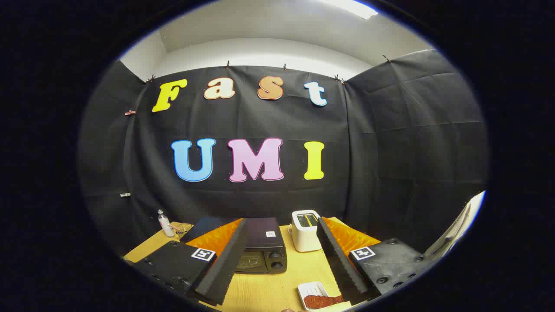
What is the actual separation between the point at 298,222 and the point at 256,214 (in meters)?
0.41

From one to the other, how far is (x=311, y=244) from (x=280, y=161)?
2.017 ft

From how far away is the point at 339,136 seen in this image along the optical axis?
3.529 feet

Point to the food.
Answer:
(321, 300)

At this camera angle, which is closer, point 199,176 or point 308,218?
point 308,218

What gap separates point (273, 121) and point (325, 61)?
111.9 cm

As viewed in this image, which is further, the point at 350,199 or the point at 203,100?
the point at 350,199

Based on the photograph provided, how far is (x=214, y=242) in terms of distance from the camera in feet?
0.28

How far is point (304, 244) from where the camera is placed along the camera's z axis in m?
0.47

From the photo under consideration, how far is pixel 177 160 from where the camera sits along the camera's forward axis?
767 millimetres

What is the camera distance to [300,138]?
3.237 ft

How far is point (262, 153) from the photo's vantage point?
914 millimetres

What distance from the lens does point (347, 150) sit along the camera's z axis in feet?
3.56

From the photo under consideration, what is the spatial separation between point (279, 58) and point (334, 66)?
649 mm

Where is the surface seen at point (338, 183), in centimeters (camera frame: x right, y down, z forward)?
(44.4, 19.8, 103.3)

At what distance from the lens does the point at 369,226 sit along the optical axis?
33.90 inches

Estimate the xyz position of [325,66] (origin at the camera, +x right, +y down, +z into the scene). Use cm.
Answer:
(47.4, -118.4, 113.8)

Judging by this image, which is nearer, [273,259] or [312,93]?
[273,259]
